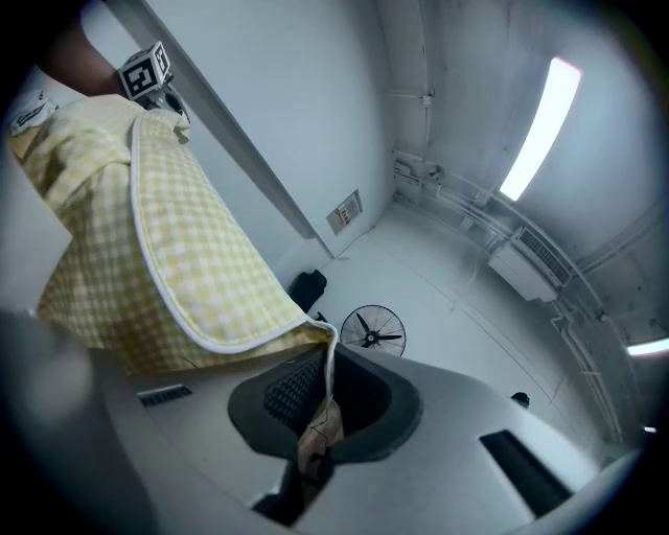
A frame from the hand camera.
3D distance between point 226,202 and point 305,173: 72cm
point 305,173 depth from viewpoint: 128cm
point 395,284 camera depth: 223cm
